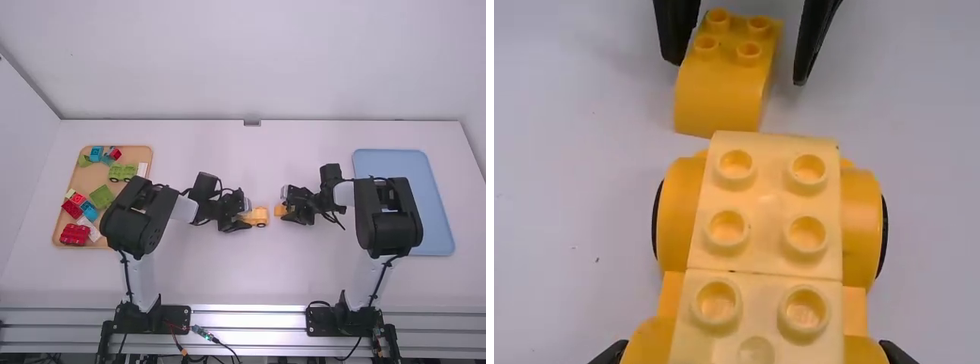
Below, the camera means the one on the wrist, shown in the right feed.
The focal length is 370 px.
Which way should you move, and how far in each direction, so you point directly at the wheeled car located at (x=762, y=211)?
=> right: 0.3 centimetres / up: 4.1 centimetres
